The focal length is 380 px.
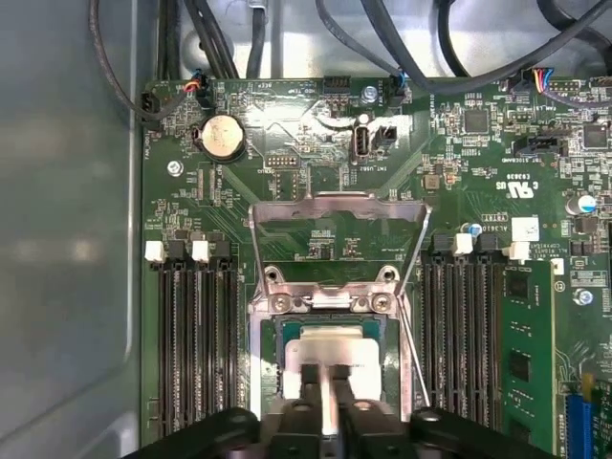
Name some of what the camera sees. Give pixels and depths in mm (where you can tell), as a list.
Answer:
- thin metal locking lever [414,350]: 177 mm
- cpu cover [335,205]
- coin battery [221,138]: 177 mm
- silver-grey cpu [329,352]: 170 mm

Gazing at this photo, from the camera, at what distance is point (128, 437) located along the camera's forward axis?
6.81 inches

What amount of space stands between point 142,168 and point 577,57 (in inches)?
9.05

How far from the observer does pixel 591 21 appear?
167mm

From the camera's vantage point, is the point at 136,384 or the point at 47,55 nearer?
the point at 47,55

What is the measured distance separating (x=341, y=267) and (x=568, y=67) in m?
0.159

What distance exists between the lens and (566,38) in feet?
0.554

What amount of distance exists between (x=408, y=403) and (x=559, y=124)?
0.153m

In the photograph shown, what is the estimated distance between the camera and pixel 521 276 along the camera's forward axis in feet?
0.521

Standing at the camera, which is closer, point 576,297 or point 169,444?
point 169,444

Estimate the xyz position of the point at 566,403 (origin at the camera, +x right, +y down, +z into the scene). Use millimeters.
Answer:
(124, 80, 177)

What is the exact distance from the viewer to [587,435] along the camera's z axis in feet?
0.550

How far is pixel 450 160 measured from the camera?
183 mm

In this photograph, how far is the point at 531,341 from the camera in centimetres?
15.4

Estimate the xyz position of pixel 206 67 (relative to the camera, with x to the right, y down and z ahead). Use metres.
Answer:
(-0.052, -0.089, 0.201)

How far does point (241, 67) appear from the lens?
7.94 inches

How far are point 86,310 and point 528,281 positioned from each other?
0.175 meters

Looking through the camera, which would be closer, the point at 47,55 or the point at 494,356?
the point at 47,55
